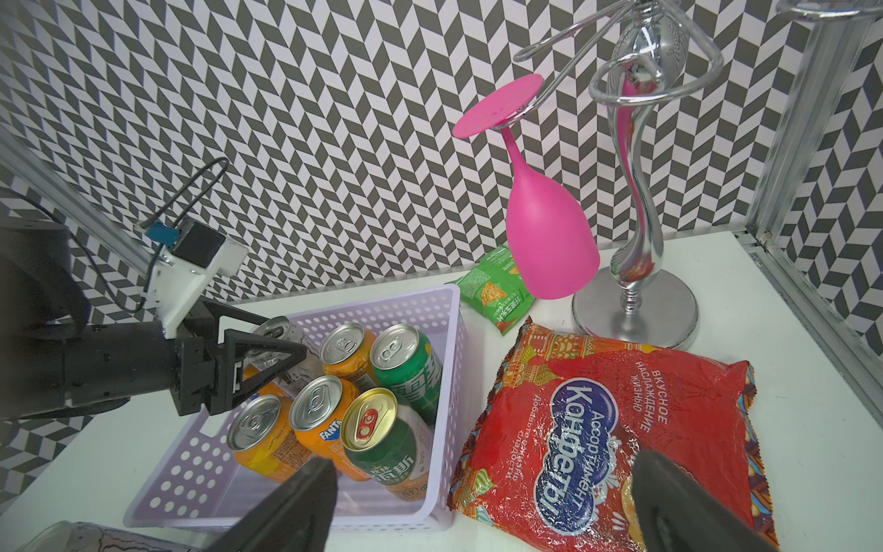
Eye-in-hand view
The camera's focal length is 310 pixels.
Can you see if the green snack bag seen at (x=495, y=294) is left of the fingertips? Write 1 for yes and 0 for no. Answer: 0
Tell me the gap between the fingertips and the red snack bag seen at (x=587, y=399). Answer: 23.8 cm away.
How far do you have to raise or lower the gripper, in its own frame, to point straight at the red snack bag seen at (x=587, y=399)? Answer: The gripper should go 13.3 cm down.
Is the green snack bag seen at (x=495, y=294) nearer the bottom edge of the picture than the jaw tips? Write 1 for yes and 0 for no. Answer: 0.
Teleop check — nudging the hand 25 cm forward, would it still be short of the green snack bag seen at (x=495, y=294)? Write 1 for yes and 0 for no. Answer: 1
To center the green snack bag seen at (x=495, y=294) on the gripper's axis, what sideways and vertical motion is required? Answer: It's 4.0 cm right and 12.1 cm down.
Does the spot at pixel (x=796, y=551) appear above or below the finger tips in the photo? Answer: The spot at pixel (x=796, y=551) appears below the finger tips in the photo.
